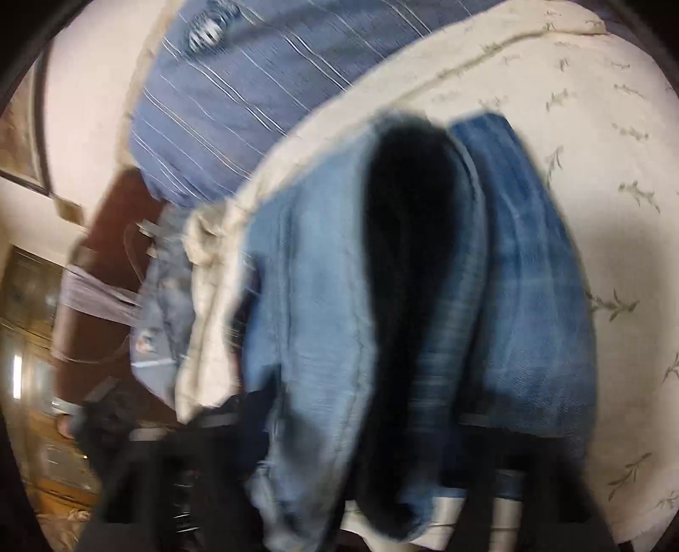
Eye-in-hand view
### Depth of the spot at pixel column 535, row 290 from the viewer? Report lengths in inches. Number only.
3.2

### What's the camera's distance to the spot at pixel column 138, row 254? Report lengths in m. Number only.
0.623

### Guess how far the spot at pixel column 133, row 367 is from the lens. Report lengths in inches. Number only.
19.3

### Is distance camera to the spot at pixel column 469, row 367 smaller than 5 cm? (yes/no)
no

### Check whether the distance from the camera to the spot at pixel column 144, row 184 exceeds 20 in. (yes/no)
yes

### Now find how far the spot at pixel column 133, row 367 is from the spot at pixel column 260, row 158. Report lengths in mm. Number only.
593

